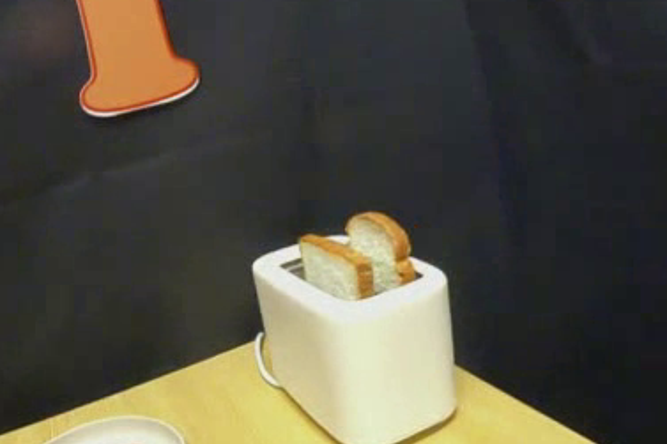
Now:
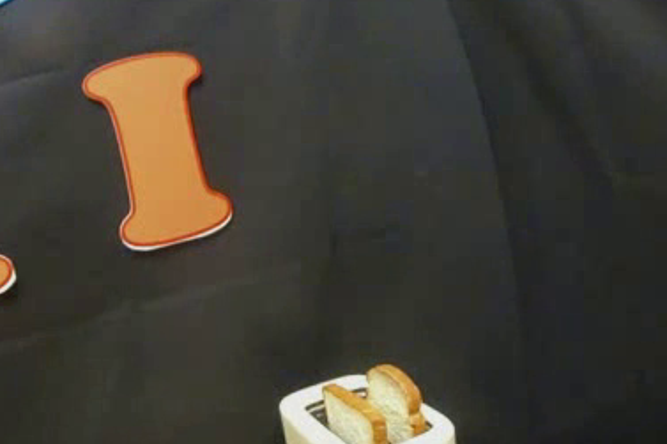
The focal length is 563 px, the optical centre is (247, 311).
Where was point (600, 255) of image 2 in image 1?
[586, 137]
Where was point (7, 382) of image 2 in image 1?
out of view
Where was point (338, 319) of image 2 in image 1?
[315, 187]
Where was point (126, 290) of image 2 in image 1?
[86, 160]
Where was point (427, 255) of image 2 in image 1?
[403, 136]
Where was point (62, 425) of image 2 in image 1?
[18, 312]
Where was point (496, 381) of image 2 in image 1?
[476, 273]
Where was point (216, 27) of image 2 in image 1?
out of view
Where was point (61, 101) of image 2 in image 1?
out of view
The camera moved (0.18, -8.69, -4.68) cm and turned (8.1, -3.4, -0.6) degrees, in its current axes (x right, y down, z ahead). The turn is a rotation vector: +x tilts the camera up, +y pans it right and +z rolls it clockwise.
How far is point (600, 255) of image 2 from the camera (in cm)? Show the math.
In image 1: (586, 137)
Lens distortion: too large to triangulate
Estimated depth ≈ 70.1 cm
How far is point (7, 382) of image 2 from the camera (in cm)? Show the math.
In image 1: out of view, so can't triangulate
Estimated depth ≈ 73.9 cm
